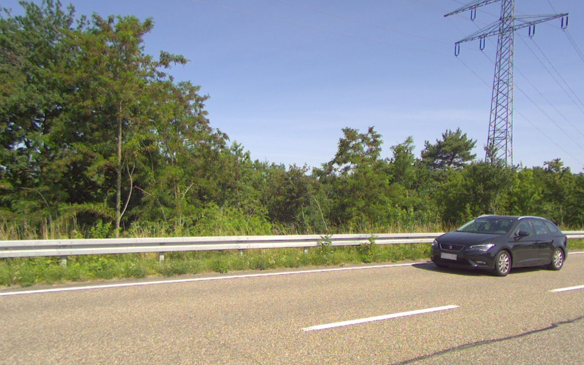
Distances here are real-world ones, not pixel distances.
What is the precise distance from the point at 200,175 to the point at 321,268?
16.3 meters

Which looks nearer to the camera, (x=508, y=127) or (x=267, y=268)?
(x=267, y=268)

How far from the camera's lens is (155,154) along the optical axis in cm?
2126

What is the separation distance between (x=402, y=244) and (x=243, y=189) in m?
15.9

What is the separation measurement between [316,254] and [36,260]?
6.52 m

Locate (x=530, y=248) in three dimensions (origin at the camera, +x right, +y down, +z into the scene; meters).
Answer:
(6.05, 1.64, 11.06)

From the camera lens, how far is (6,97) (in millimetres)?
16045

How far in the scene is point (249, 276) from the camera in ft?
27.9

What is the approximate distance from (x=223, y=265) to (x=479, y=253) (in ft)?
21.8

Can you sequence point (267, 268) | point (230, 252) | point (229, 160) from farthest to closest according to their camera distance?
point (229, 160)
point (230, 252)
point (267, 268)

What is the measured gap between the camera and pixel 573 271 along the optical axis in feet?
35.9

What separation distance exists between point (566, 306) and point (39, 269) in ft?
29.5

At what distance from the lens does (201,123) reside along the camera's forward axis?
2511 cm

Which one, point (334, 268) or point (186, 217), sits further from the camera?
point (186, 217)

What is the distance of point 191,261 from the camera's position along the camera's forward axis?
911cm

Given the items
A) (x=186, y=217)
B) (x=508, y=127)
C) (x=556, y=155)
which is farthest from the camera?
(x=508, y=127)

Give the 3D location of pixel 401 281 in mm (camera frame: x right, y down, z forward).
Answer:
(2204, 1930, 8524)

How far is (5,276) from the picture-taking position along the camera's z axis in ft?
22.7

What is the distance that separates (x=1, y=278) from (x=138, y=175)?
14.7 meters

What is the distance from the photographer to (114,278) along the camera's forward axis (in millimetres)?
7617

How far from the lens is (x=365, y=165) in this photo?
2110 cm

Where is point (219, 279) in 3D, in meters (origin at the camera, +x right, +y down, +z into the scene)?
(-1.46, 1.84, 8.06)

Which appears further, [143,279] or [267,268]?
[267,268]
